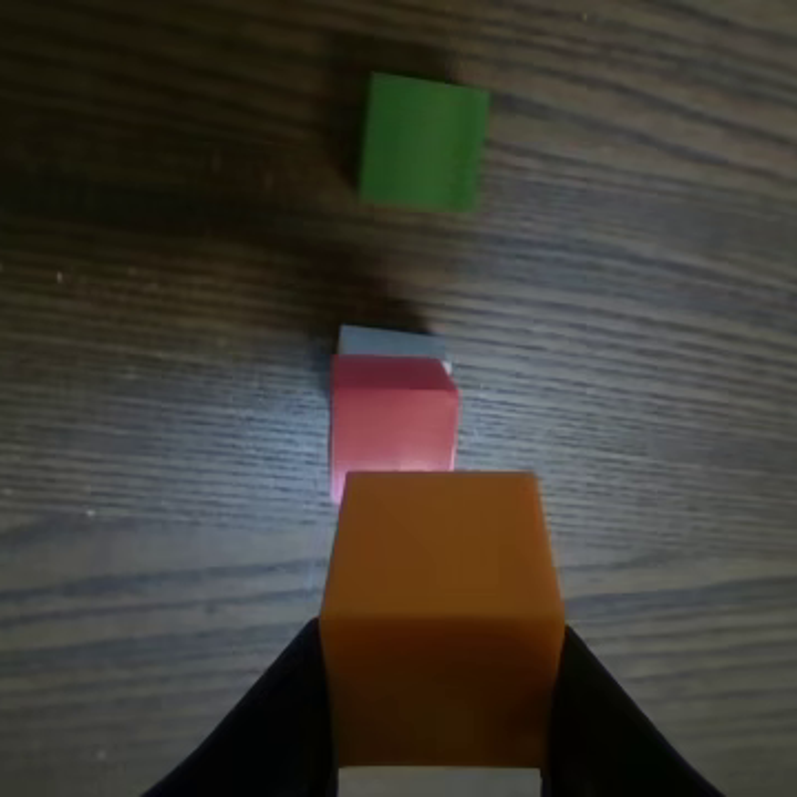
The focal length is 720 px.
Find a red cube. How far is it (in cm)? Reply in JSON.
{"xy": [397, 421], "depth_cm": 14.7}
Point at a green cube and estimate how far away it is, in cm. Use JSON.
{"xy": [421, 145], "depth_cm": 15.6}
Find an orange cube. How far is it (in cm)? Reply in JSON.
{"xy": [439, 581], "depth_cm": 8.2}
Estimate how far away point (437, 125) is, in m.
0.155
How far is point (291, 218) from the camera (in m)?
0.183
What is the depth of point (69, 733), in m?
0.220
